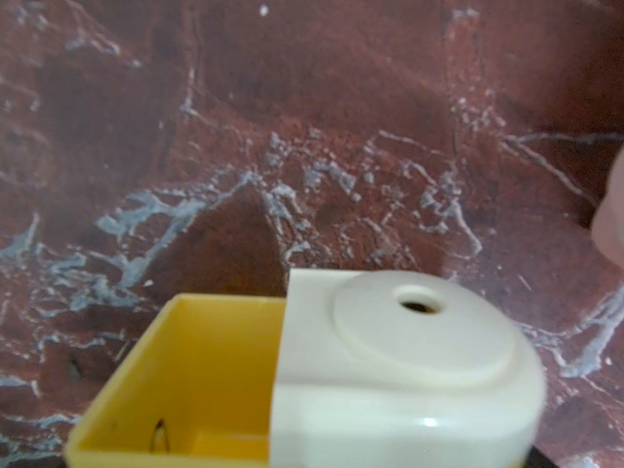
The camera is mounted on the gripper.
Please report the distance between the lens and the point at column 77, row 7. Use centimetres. 7.2 cm.
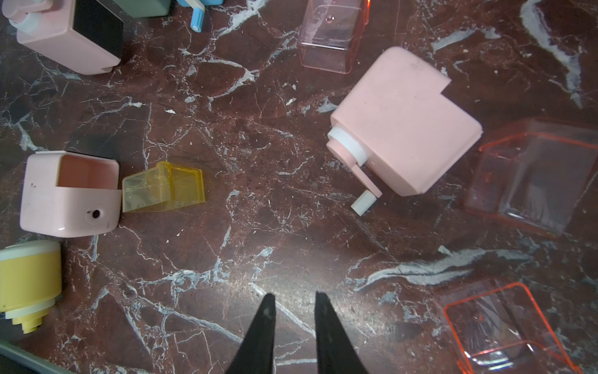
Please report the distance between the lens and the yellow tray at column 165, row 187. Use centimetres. 17.9 cm.
